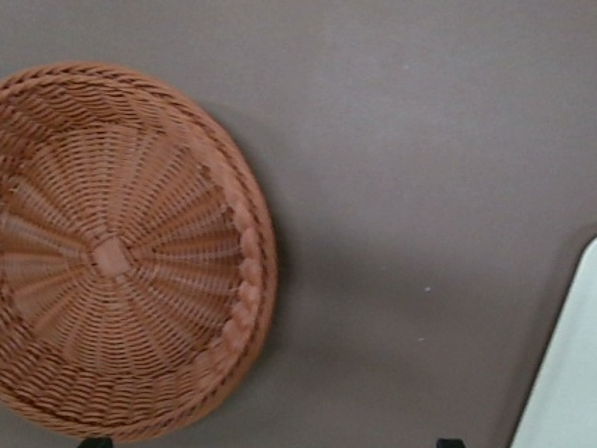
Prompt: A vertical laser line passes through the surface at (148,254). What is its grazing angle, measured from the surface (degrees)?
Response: 87°

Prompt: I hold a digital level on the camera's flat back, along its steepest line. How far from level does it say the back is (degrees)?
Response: 11°

